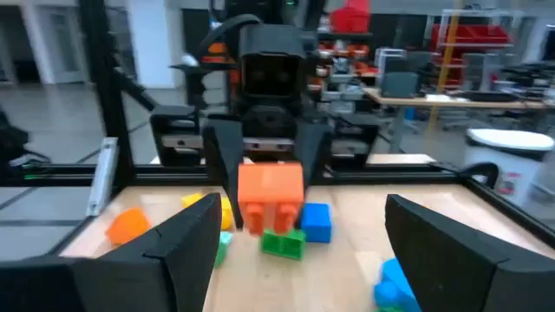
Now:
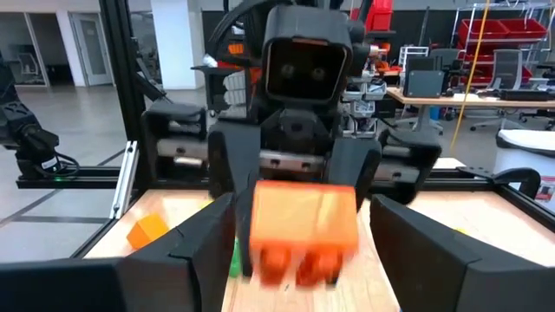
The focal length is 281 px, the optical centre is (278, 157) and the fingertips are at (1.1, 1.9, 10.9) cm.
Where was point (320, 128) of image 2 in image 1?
[289, 118]
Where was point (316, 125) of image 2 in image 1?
[285, 116]
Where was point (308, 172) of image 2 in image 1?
[281, 151]
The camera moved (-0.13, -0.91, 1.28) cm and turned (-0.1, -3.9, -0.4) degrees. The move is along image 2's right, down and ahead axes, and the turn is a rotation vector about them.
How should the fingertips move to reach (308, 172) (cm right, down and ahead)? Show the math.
Match in image 1: (281, 151)
Lens distortion: small, but there's too little parallax to triangulate reliably
Depth ≈ 18.4 cm
Right of the camera = (x - centre x) · depth / focal length = (308 - 278) · 18.4 / 281 = 2.0 cm
Down from the camera = (y - centre y) · depth / focal length = (172 - 157) · 18.4 / 281 = 1.0 cm
From the fingertips = (right, down, depth) - fingertips = (2.0, 1.0, 18.4) - (1.1, 1.9, 10.9) = (0.9, -0.9, 7.5) cm
Is that point where the fingertips would close? no
